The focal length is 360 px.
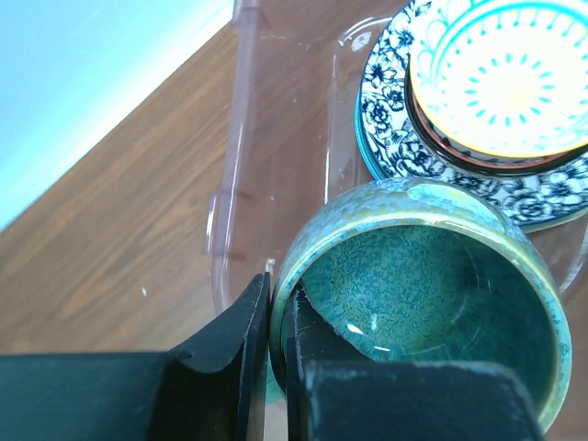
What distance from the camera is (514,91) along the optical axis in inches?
9.09

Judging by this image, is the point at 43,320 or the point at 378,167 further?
the point at 43,320

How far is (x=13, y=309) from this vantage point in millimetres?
470

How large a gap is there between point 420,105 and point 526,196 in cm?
12.3

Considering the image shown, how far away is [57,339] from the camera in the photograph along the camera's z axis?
1.467ft

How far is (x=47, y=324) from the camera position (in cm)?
45.4

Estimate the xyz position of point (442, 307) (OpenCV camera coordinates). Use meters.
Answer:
(0.068, 0.040, 0.171)

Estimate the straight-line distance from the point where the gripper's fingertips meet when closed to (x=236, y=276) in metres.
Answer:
0.095

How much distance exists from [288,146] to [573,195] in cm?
26.5

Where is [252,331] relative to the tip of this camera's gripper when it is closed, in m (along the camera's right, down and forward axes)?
(-0.004, 0.002, -0.061)

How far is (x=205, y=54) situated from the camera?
0.445m

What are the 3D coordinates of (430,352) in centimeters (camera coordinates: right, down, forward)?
(6.3, 6.2, 17.2)

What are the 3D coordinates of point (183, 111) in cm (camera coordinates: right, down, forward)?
(-14.5, -13.9, 44.3)

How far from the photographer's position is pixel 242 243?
0.243 meters

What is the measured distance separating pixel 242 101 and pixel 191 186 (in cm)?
20.7

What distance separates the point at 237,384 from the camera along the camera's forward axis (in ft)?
0.212

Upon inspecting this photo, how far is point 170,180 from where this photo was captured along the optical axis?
435 millimetres

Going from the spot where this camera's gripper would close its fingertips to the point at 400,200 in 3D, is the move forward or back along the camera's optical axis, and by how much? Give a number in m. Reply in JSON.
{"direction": "back", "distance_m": 0.031}

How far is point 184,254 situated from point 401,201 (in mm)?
349

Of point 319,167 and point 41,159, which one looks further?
point 41,159

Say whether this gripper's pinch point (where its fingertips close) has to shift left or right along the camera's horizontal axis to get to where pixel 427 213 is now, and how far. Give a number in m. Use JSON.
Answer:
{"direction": "right", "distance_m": 0.046}

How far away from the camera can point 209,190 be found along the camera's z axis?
0.420m

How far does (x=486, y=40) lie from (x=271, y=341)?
239 mm

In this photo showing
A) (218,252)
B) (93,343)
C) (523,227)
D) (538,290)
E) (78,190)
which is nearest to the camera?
(538,290)

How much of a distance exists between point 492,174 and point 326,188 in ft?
0.613

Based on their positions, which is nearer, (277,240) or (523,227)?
(523,227)

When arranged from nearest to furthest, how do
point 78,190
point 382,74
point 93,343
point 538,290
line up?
point 538,290 → point 382,74 → point 93,343 → point 78,190
